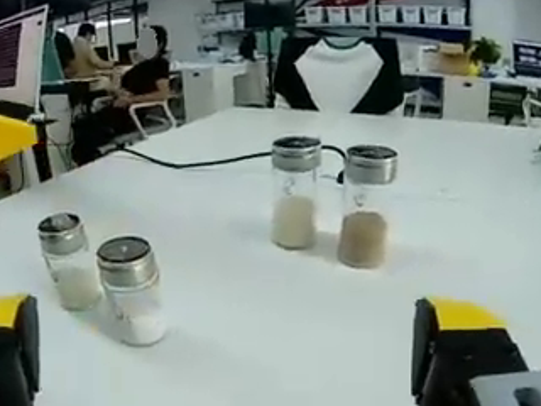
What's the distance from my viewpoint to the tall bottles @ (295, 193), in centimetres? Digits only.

39.0

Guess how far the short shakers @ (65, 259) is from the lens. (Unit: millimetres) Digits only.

278

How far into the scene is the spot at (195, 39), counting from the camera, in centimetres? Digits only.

520.8

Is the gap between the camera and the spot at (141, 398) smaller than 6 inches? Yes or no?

no

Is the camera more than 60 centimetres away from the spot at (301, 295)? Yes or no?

no

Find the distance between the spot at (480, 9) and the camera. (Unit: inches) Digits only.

143.8

